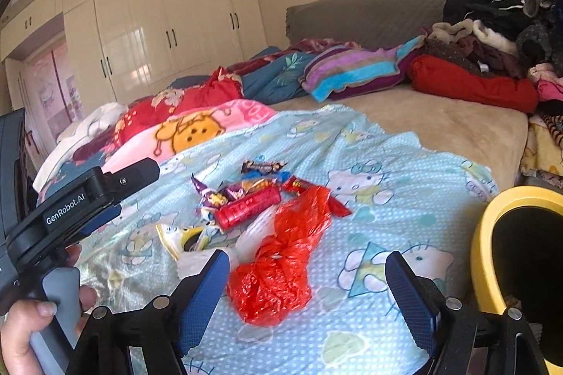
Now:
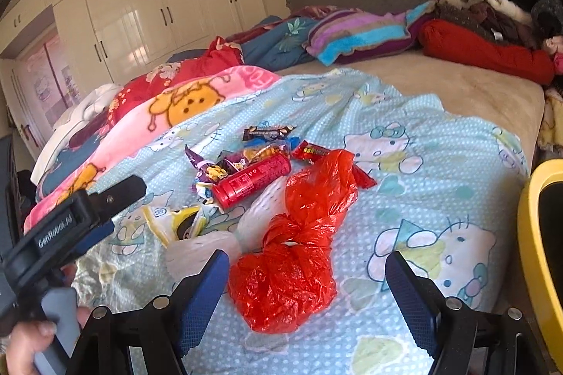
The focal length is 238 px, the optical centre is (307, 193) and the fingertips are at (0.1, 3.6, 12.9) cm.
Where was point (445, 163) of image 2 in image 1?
[412, 195]
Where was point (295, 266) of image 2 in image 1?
[279, 273]
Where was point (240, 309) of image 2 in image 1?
[236, 305]
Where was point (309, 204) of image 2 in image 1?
[293, 228]
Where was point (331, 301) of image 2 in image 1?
[307, 302]
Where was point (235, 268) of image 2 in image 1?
[234, 273]
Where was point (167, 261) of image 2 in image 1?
[175, 270]
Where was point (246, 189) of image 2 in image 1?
[243, 215]
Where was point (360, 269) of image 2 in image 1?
[332, 281]
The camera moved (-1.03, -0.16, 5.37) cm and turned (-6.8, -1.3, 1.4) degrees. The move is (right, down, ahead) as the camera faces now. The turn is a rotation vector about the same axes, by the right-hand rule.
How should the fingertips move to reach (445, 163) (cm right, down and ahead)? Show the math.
In image 1: (412, 195)
Lens distortion: too large to triangulate
Depth ≈ 23.9 cm
Right of the camera ≈ 15.8 cm
Down from the camera ≈ -3.4 cm
From the fingertips = (right, down, depth) - fingertips = (15.8, -3.4, 23.9) - (0.1, 3.6, 12.9) = (15.7, -7.0, 11.0) cm
If I closed now, would that point be between the fingertips? no
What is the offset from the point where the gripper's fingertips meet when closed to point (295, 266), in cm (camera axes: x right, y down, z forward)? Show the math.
In image 1: (279, 273)
Lens distortion: too large to triangulate
Depth ≈ 14.4 cm
Right of the camera ≈ -0.7 cm
Down from the camera ≈ 4.6 cm
From the fingertips = (right, down, depth) - fingertips = (-0.7, 4.6, 14.4) - (0.1, 3.6, 12.9) = (-0.8, 1.0, 1.5) cm
If I closed now, would that point be between the fingertips? maybe
